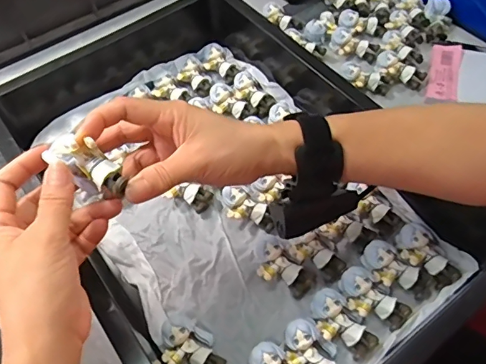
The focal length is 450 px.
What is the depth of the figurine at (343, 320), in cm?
38.0
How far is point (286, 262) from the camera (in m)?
0.399
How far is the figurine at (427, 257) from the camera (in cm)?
40.6
